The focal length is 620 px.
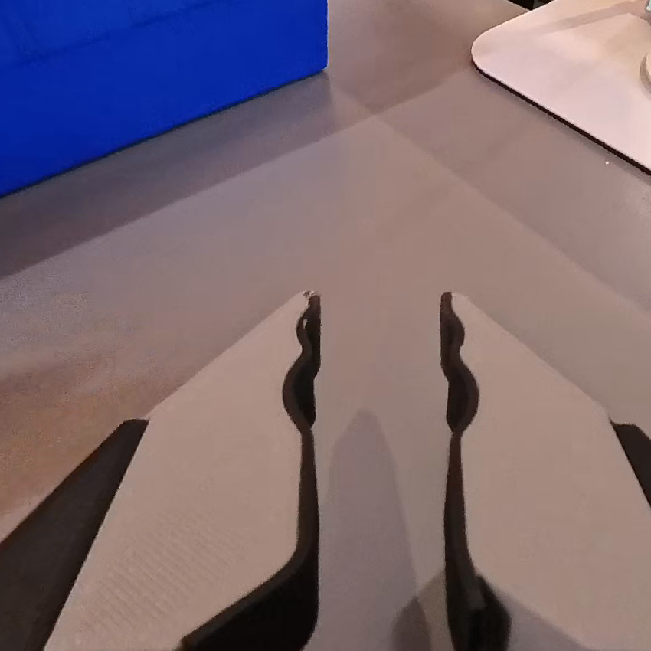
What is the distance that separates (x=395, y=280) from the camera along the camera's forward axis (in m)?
0.23

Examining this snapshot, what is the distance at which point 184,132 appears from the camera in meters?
0.31

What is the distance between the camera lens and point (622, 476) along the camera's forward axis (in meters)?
0.08

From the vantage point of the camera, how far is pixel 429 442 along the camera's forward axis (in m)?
0.19

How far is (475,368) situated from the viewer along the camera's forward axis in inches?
4.10

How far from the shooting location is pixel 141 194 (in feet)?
0.93

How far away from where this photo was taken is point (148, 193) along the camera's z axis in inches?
11.15
